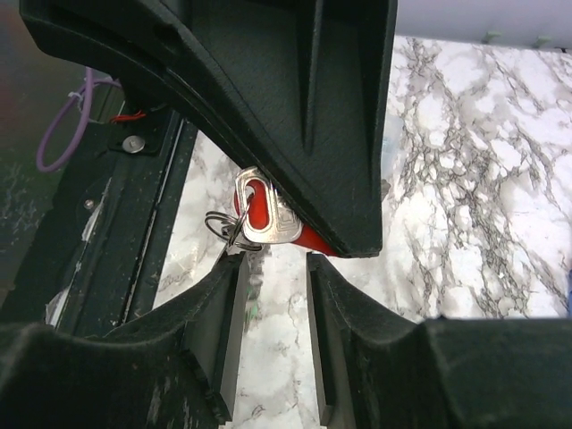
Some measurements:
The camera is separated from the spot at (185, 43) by 8.3 centimeters.
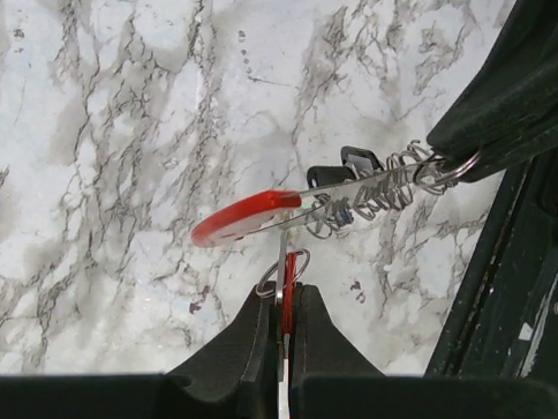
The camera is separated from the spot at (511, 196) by 42.7 centimeters.
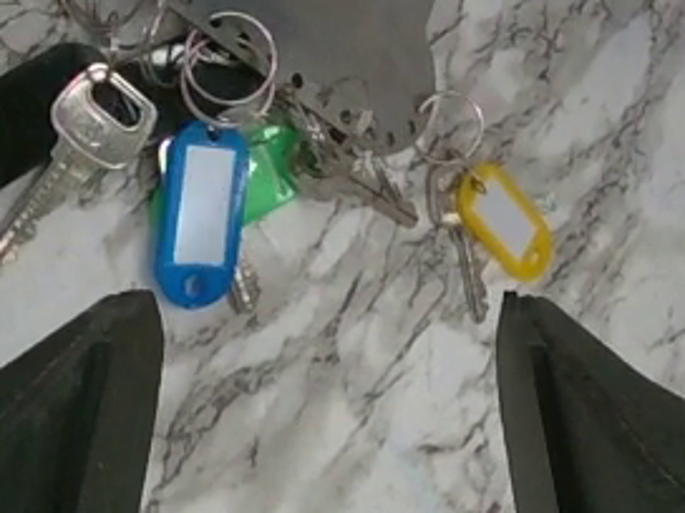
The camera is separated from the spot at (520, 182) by 32.6 centimeters.
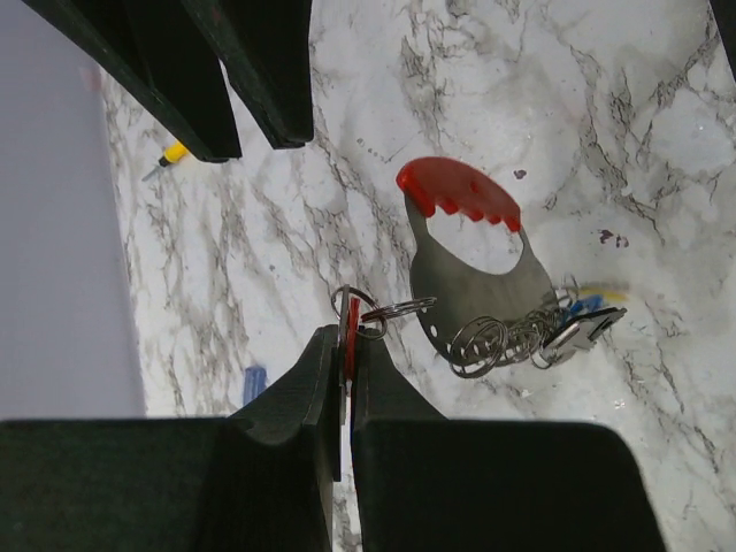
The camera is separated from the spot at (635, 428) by 31.2 centimeters.
